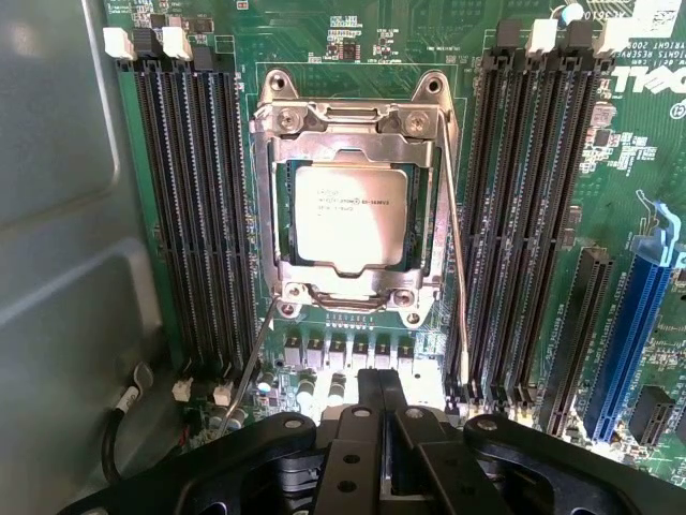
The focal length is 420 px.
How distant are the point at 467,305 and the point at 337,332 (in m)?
0.059

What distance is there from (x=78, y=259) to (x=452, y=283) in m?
0.142

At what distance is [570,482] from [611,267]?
10.0 centimetres

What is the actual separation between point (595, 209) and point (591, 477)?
0.109m

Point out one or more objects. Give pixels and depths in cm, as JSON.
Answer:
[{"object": "diagonal lever", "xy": [252, 362], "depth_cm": 19.4}, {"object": "side lever", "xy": [461, 290], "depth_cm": 16.9}, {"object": "cover", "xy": [354, 135], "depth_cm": 15.0}, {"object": "cpu", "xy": [352, 217], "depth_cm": 16.1}]

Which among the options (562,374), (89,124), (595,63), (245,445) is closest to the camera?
(245,445)

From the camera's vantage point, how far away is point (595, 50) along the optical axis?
0.408ft

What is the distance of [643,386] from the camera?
0.185 meters

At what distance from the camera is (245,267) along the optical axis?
0.595ft

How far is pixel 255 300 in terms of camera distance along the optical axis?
19.1 centimetres

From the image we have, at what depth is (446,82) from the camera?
0.144 m

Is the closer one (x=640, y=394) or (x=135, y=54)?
(x=135, y=54)

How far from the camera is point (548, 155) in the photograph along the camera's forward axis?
14.7 cm

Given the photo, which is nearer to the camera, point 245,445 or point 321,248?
point 245,445

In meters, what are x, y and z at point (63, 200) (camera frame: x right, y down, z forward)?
(-0.094, -0.021, 0.141)

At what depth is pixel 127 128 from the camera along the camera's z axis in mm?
165

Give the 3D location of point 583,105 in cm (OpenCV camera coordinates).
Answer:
(8.1, -5.2, 14.0)

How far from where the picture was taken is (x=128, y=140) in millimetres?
166
